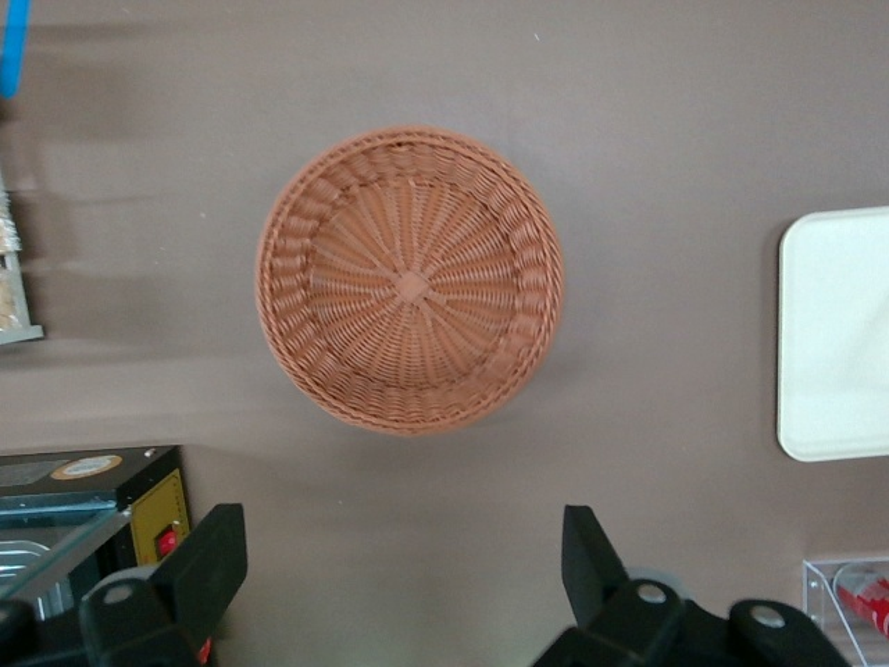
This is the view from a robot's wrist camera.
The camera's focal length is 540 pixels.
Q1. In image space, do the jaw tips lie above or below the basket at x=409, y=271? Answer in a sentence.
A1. The jaw tips appear below the basket at x=409, y=271 in the frame.

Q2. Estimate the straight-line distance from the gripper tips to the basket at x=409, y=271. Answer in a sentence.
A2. The basket is located 16.1 inches from the end effector's fingertips.

